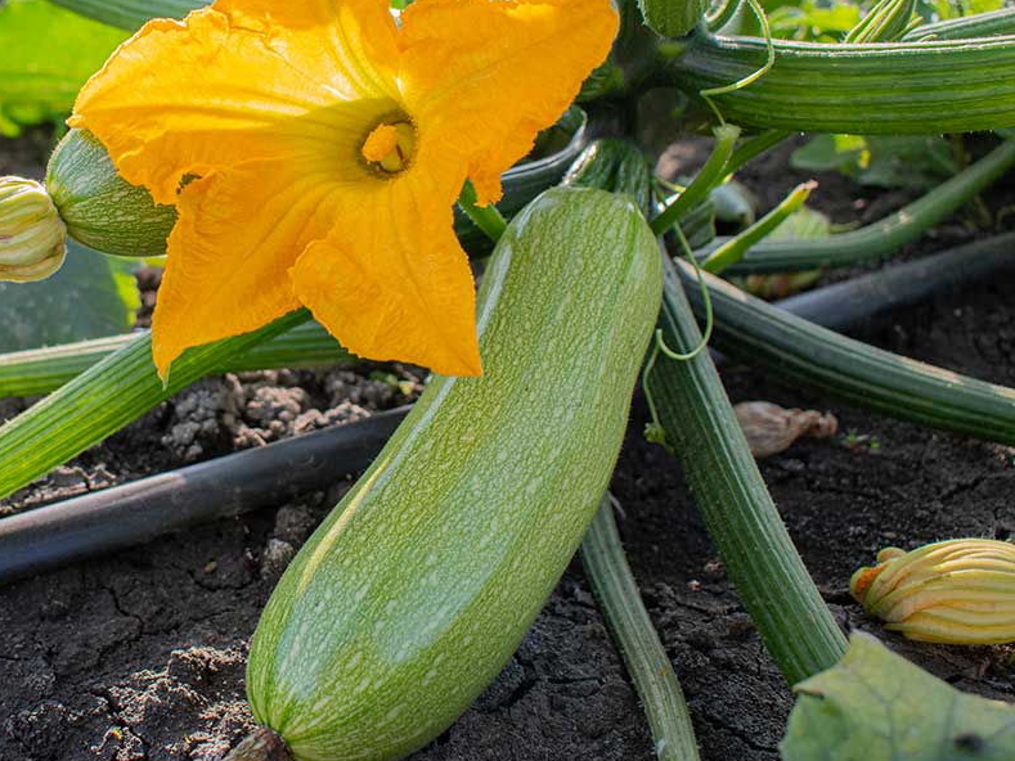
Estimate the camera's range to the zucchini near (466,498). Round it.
I'd say 54 cm.
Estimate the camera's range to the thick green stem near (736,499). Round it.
I'd say 58 cm.
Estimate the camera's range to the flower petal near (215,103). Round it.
I'd say 54 cm.
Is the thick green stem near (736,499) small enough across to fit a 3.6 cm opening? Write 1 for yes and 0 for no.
1
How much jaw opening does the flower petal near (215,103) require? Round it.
About 4 cm.
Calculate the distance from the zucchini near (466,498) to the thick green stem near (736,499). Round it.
roughly 10 cm
